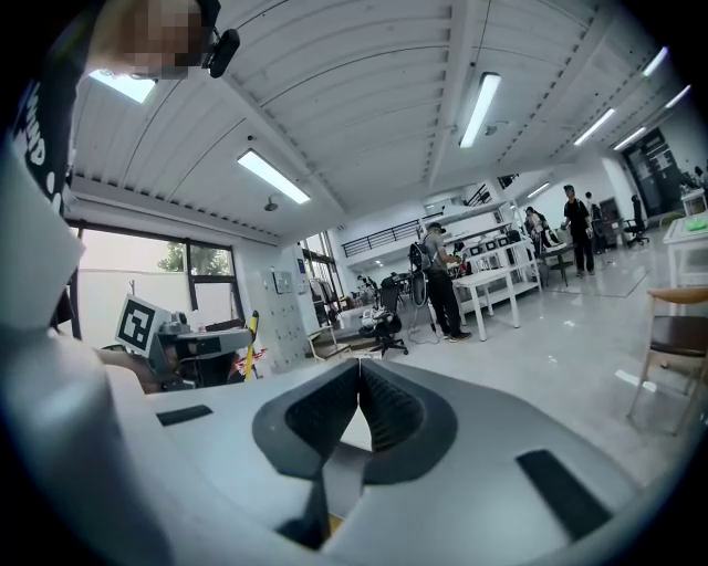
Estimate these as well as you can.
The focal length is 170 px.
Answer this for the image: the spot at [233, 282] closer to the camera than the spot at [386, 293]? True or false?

false

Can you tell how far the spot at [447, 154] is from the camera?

about 2.41 m

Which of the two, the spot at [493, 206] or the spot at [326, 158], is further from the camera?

the spot at [493, 206]

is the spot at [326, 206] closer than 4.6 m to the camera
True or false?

true

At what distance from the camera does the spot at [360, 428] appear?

about 1.08 m

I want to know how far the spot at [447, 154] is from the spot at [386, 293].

about 2.79 m

